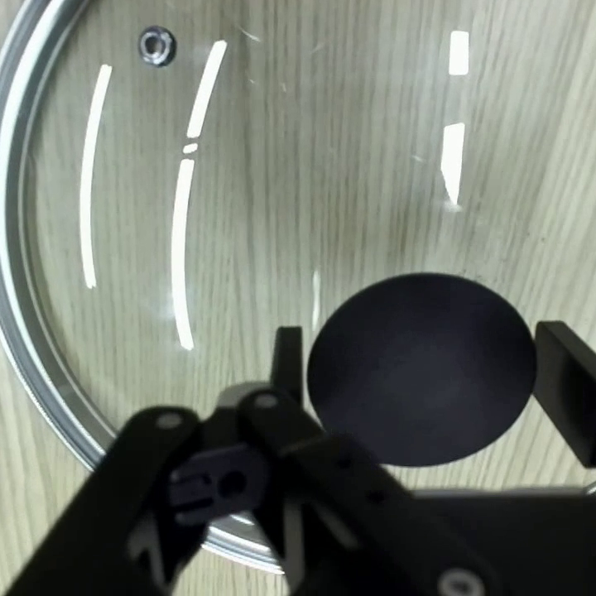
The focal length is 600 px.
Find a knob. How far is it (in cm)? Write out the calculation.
Pixel: (422, 372)
Endpoints: (335, 311), (512, 425)
Span in pixels = √((512 - 335)² + (425 - 311)²) = 211 px
Physical span ≈ 5.5 cm
Depth = focal length × physical span / span in pixels = 600 × 5.5 / 211 = 15.6 cm
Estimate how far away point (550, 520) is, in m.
0.088
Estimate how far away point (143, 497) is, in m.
0.092
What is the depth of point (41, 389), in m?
0.225
